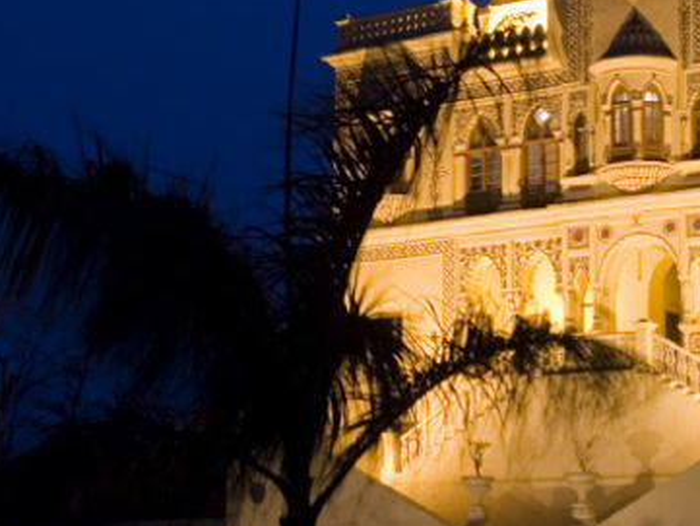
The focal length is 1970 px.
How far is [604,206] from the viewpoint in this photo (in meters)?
29.3

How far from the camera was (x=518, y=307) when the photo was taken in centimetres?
3005

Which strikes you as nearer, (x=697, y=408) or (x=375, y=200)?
(x=375, y=200)

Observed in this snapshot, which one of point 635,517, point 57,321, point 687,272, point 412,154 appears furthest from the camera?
point 687,272

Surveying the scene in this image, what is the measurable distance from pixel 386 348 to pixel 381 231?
19433 mm

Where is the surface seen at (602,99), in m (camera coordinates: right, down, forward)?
(3.79, -2.45, 29.71)

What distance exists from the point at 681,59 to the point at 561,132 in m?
2.24

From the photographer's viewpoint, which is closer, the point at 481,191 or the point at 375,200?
the point at 375,200

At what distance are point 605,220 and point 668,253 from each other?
103cm

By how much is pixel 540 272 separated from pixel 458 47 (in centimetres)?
402

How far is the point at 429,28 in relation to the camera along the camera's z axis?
32.1m

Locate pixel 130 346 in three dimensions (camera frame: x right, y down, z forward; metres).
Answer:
(-1.27, 0.48, 11.38)

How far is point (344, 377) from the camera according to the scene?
41.2 ft

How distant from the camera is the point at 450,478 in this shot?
27785 mm

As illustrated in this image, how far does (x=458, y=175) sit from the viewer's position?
103ft

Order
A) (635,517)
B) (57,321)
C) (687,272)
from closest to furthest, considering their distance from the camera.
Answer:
(57,321)
(635,517)
(687,272)

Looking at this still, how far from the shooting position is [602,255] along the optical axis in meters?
29.3

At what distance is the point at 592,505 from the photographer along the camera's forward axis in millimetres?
25974

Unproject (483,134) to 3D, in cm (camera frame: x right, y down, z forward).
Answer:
(213, -204, 3144)

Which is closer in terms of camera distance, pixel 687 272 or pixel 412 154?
pixel 412 154

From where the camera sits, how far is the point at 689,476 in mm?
22946

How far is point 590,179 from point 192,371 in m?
18.5

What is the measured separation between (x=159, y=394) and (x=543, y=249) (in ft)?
60.4
